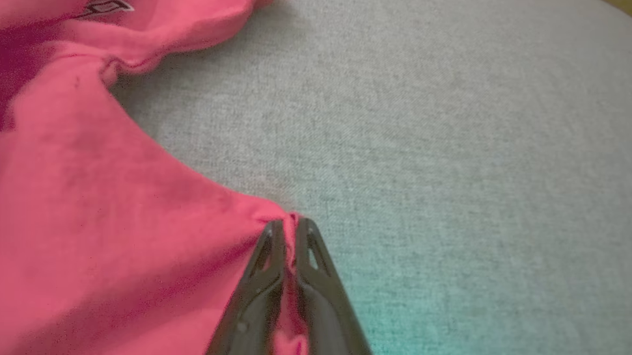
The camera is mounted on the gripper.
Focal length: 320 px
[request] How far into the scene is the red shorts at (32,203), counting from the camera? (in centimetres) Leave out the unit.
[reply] 7.3
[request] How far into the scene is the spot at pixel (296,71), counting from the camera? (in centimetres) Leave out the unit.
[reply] 14.5
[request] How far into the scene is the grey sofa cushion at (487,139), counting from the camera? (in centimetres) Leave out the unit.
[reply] 15.6
